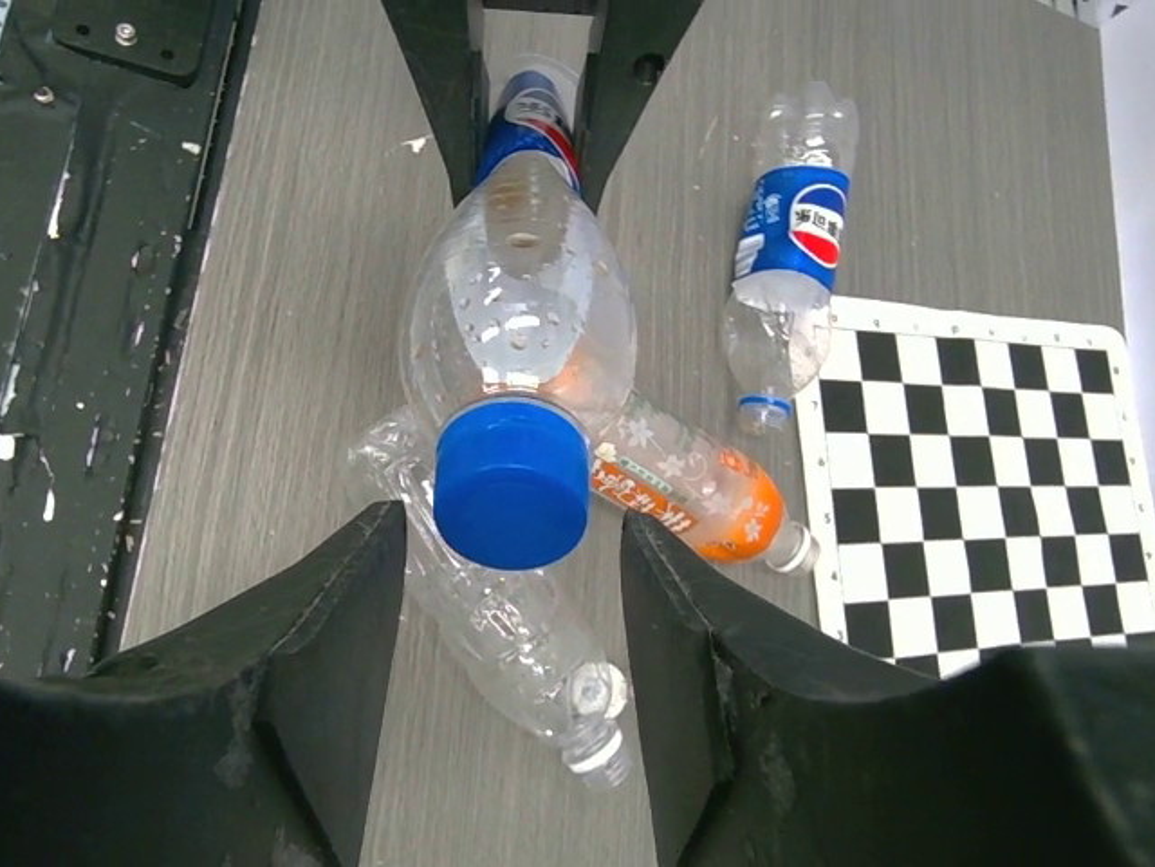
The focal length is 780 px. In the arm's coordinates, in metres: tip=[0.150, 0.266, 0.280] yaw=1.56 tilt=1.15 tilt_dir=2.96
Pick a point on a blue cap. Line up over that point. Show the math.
Blue cap: pixel (511, 450)
Going straight down, the gripper lands at: (507, 523)
Offset right in the image ≈ -0.003 m
Offset up in the image ≈ 0.012 m
Image right, in the arm's axes = (cos(yaw), sin(yaw)) = (cos(1.56), sin(1.56)) = (0.011, 1.000)
Image up, in the arm's axes = (-sin(yaw), cos(yaw)) = (-1.000, 0.011)
Move = offset right * image right + offset up * image up = -0.003 * (0.011, 1.000) + 0.012 * (-1.000, 0.011) = (-0.012, -0.003) m
New position = tip + move = (0.150, 0.266) + (-0.012, -0.003) = (0.138, 0.263) m
Length of the move = sqrt((-0.012)^2 + (-0.003)^2) = 0.012 m
Lined up before moving (within 0.02 m)? 0.012 < 0.02, so yes
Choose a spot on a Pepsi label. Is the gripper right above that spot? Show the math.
Pepsi label: pixel (793, 226)
Going straight down, the gripper lands at: (507, 523)
Offset right in the image ≈ 0.255 m
Offset up in the image ≈ 0.214 m
Image right, in the arm's axes = (cos(yaw), sin(yaw)) = (cos(1.56), sin(1.56)) = (0.011, 1.000)
Image up, in the arm's axes = (-sin(yaw), cos(yaw)) = (-1.000, 0.011)
Move = offset right * image right + offset up * image up = 0.255 * (0.011, 1.000) + 0.214 * (-1.000, 0.011) = (-0.211, 0.257) m
New position = tip + move = (0.150, 0.266) + (-0.211, 0.257) = (-0.061, 0.523) m
Length of the move = sqrt((-0.211)^2 + 0.257^2) = 0.333 m
Lined up (within 0.02 m)? 0.333 >= 0.02, so no
